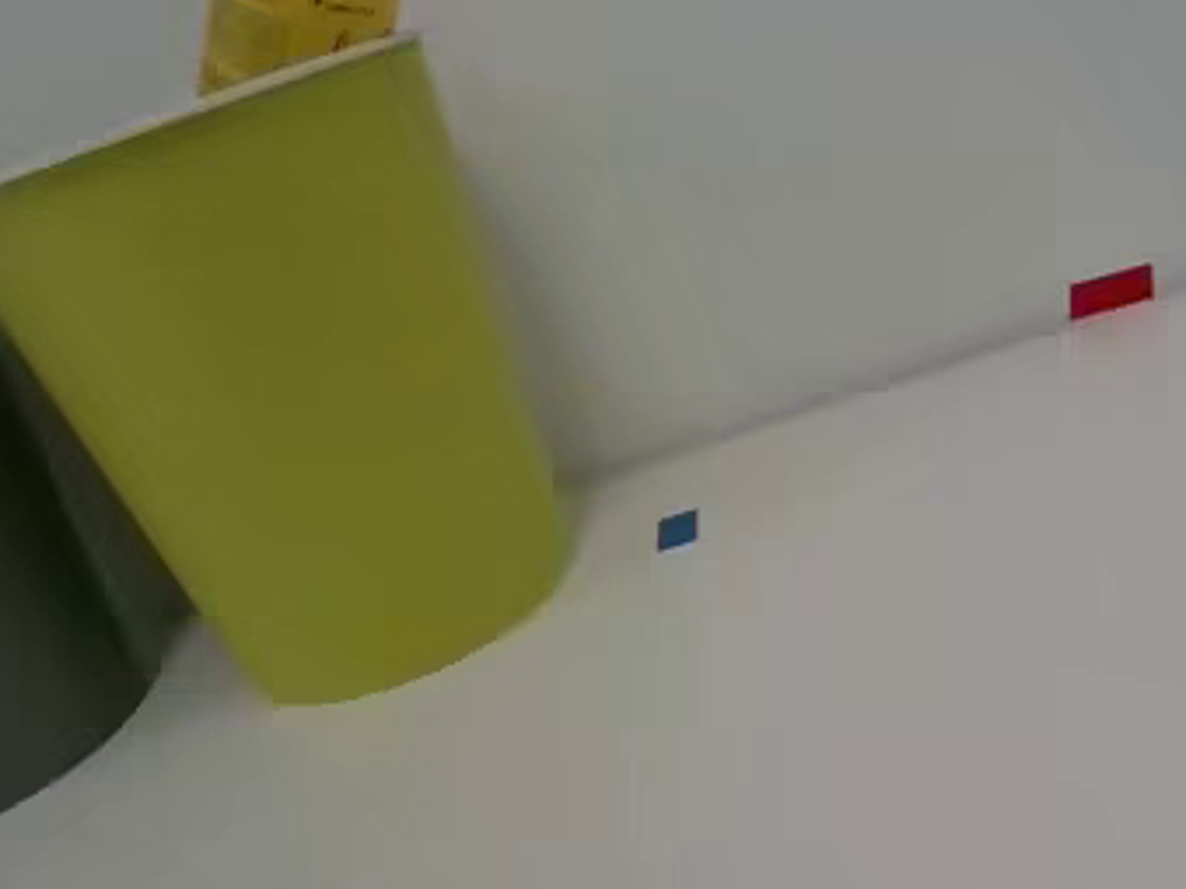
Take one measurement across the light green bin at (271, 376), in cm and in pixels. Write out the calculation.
Physical span ~ 22.8 cm
Edge pixels: (172, 123), (367, 689)
Apparent span = sqrt((367 - 172)**2 + (689 - 123)**2) = 599 px
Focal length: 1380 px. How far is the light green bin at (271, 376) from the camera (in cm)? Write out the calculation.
Depth = focal length * physical span / apparent span = 1380 * 22.8 / 599 = 52.5 cm
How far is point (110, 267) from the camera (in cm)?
47.2
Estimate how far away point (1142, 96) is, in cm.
66.2
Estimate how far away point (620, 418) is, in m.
0.713
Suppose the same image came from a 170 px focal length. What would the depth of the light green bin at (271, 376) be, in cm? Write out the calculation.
Depth = focal length * physical span / apparent span = 170 * 22.8 / 599 = 6.5 cm
